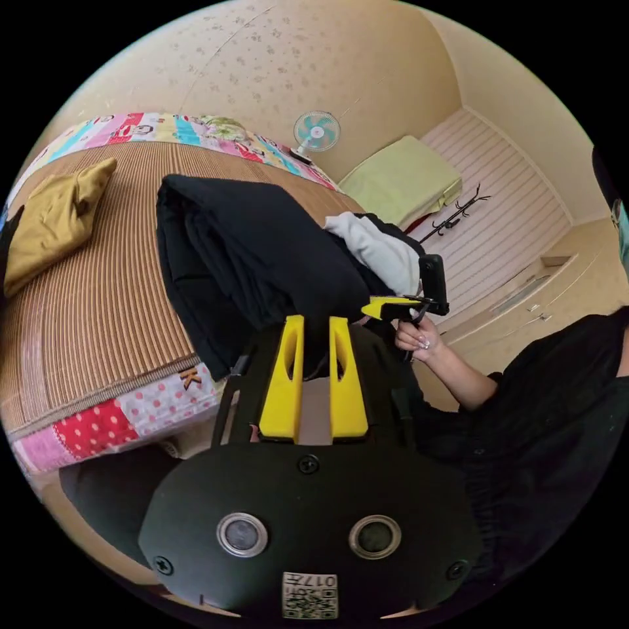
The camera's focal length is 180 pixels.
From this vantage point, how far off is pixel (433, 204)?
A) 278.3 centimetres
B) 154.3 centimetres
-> B
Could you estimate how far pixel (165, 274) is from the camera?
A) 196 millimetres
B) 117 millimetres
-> A
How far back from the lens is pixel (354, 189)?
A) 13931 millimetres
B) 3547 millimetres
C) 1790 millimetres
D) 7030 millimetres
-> C
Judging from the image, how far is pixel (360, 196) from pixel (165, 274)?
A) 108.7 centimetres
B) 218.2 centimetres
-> B
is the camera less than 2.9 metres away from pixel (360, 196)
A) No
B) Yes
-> B
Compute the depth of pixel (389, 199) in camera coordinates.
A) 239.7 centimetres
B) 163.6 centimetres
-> B
